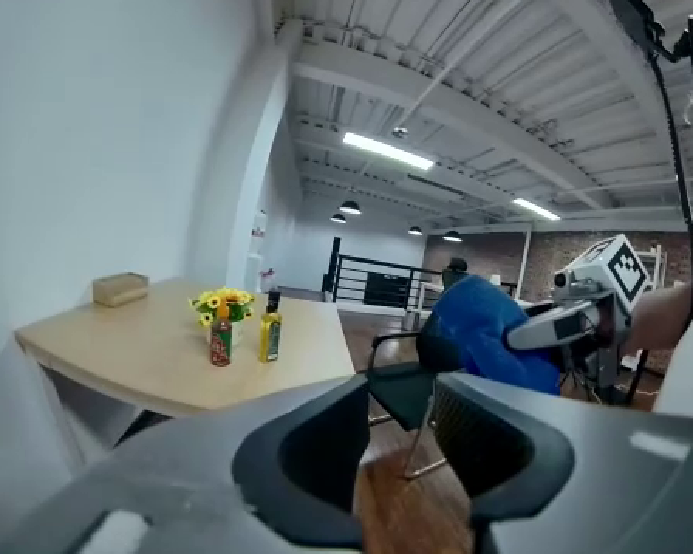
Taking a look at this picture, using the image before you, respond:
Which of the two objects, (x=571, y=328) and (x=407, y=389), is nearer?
(x=571, y=328)

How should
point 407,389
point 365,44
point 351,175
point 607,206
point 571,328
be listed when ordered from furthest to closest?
point 351,175 > point 607,206 > point 365,44 > point 407,389 > point 571,328

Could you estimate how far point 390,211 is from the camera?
5.139 meters

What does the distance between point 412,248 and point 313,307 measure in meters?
4.260

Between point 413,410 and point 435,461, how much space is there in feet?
1.680

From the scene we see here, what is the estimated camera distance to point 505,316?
17.8cm

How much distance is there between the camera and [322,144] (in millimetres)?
3554

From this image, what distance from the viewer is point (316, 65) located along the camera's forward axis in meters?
1.629

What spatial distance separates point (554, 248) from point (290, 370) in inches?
217.32

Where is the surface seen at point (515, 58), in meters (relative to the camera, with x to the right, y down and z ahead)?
(1.326, -1.823, 1.115)

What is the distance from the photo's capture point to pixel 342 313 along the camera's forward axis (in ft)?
13.613

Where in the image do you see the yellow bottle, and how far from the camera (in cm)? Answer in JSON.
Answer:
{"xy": [269, 331], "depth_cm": 65.7}

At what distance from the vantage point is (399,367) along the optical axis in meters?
1.389

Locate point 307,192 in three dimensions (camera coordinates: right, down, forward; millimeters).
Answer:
(-951, -1930, 5231)

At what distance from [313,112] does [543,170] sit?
3366 millimetres

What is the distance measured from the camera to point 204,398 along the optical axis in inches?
18.06

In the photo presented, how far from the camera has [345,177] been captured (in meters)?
4.990

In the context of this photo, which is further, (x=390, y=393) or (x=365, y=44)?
(x=365, y=44)
